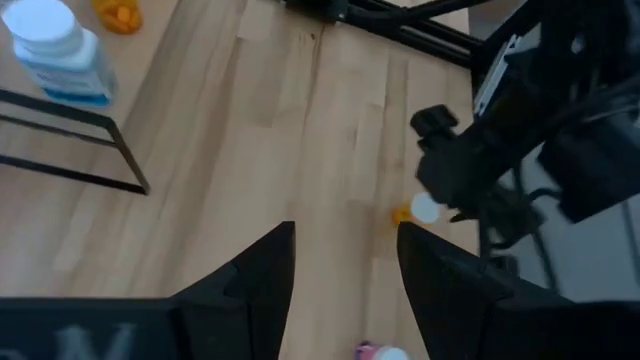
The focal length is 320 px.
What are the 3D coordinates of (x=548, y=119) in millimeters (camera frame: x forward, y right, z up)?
(267, 188, 53)

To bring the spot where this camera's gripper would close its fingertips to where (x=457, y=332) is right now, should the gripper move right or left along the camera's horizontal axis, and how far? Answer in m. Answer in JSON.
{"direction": "right", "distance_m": 0.020}

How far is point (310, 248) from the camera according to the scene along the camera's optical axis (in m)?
0.462

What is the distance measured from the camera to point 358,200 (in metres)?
0.511

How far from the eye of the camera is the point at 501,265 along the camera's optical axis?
0.493m

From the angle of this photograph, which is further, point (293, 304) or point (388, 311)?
point (388, 311)

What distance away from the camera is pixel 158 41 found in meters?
0.331

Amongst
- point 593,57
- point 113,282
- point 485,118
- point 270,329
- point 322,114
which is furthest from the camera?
point 322,114

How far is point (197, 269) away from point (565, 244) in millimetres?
1779

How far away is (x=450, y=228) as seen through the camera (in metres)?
0.545

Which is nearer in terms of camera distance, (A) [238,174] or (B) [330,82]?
(A) [238,174]

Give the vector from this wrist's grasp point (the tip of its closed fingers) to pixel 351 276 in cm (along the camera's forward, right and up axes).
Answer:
(35.8, 3.2, -11.6)

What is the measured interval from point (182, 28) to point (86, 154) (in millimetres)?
248

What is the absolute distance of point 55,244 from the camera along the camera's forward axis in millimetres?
371

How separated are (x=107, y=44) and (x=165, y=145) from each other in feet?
0.518

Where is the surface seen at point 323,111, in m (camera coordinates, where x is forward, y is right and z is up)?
(0.545, 0.002, 0.120)

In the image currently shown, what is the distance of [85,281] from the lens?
36.9 centimetres

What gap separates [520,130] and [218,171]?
1.206 ft

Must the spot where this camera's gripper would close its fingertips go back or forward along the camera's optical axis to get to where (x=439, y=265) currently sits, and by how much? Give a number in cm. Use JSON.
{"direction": "back", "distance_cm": 3.3}

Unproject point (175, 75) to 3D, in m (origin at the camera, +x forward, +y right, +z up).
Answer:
(0.484, -0.221, 0.162)

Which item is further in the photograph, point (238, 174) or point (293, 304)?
point (238, 174)

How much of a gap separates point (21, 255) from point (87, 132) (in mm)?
206

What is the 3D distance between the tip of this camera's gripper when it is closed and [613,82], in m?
0.251

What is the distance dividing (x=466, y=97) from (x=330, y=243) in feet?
1.422

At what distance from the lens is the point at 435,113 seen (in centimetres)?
39.3

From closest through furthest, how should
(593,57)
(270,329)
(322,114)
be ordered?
(270,329) → (593,57) → (322,114)

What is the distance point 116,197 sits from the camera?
40.6 cm
